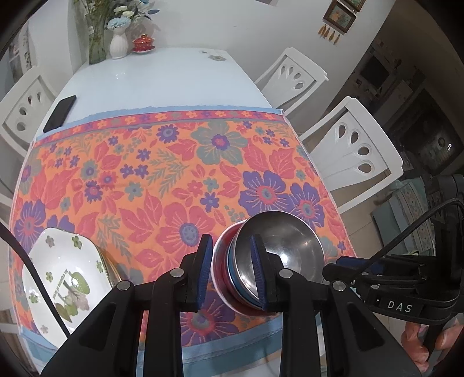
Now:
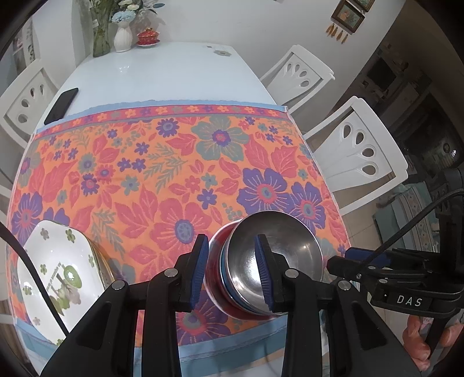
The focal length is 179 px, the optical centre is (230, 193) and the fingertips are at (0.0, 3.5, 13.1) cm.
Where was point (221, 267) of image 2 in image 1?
[229, 266]
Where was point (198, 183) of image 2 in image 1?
[200, 187]
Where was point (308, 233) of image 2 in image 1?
[309, 231]
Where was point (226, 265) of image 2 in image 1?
[233, 264]
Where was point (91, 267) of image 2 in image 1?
[100, 273]
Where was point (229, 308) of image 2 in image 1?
[238, 306]
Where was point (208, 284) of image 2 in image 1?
[217, 283]
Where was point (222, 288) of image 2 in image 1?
[231, 286]
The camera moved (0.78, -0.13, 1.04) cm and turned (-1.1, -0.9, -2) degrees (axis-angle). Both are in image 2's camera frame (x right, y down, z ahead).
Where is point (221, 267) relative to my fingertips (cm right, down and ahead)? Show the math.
Match in image 1: (229, 266)
Lens distortion: small
Without the rotation = (229, 266) rotated by (1.1, 0.9, 2) degrees = (229, 262)
Parallax in x = 229 - 221 = 8 px, too small to triangulate
Depth ≈ 16.6 cm
Right of the camera ≈ -0.9 cm
Down from the camera ≈ 7.4 cm
From the fingertips = (right, down, depth) - fingertips = (-0.9, 7.4, 16.6) - (0.0, 3.5, 13.1) = (-0.9, 3.9, 3.5) cm
Between the fingers? no
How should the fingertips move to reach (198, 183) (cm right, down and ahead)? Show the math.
Match in image 1: (200, 187)
Lens distortion: small
Without the rotation = (200, 187) rotated by (1.1, 0.9, 2) degrees = (203, 183)
Parallax in x = 203 - 198 = 5 px, too small to triangulate
Depth ≈ 30.2 cm
Right of the camera = (x - centre x) · depth / focal length = (198 - 230) · 30.2 / 179 = -5.4 cm
Down from the camera = (y - centre y) · depth / focal length = (183 - 193) · 30.2 / 179 = -1.7 cm
From the fingertips = (right, down, depth) - fingertips = (-5.4, -1.7, 30.2) - (0.0, 3.5, 13.1) = (-5.4, -5.2, 17.1) cm
Between the fingers? no
